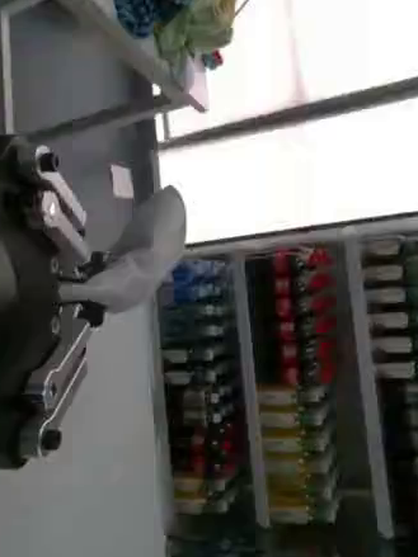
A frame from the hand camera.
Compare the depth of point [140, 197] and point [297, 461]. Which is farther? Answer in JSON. {"estimate": "point [140, 197]"}
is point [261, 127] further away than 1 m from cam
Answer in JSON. {"estimate": true}
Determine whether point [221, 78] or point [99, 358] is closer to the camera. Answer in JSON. {"estimate": "point [99, 358]"}
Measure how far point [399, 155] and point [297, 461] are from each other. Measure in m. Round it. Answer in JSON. {"estimate_m": 1.3}
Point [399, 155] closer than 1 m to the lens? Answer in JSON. {"estimate": false}
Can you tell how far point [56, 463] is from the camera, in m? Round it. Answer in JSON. {"estimate_m": 0.5}
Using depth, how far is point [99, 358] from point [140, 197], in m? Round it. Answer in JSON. {"estimate_m": 1.7}
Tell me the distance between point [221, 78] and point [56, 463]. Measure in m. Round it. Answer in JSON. {"estimate_m": 2.1}
